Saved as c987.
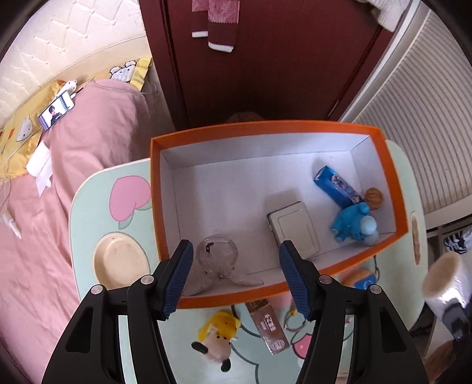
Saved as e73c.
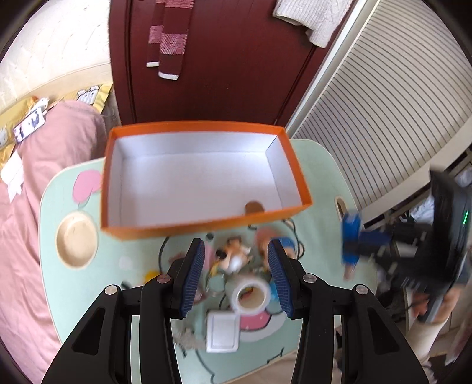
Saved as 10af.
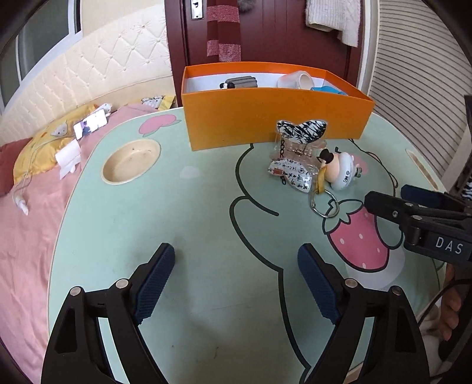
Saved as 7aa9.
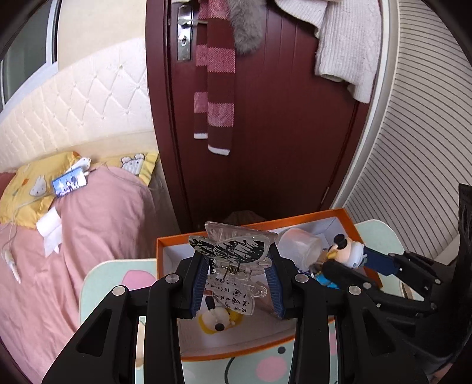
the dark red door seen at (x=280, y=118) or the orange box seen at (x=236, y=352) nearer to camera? In this photo, of the dark red door seen at (x=280, y=118) and the orange box seen at (x=236, y=352), the one closer to the camera is the orange box.
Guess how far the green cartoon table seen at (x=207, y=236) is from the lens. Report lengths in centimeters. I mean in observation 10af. Seen from the camera, the green cartoon table seen at (x=207, y=236) lies at a depth of 13 centimetres.
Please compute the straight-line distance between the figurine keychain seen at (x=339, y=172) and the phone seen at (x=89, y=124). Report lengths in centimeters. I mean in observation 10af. A straight line from the figurine keychain seen at (x=339, y=172) to the phone seen at (x=89, y=124) would be 81 centimetres long.
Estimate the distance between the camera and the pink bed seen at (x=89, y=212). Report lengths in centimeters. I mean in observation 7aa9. The pink bed seen at (x=89, y=212) sits 40 centimetres from the camera.
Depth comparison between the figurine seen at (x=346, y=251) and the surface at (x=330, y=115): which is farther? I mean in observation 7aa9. Between the figurine seen at (x=346, y=251) and the surface at (x=330, y=115), the more distant from the lens is the surface at (x=330, y=115).
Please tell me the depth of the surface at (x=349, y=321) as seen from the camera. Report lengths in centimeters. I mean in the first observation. The surface at (x=349, y=321) has a depth from the camera of 16 centimetres.
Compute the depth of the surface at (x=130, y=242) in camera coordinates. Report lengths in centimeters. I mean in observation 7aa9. The surface at (x=130, y=242) lies at roughly 40 centimetres from the camera.
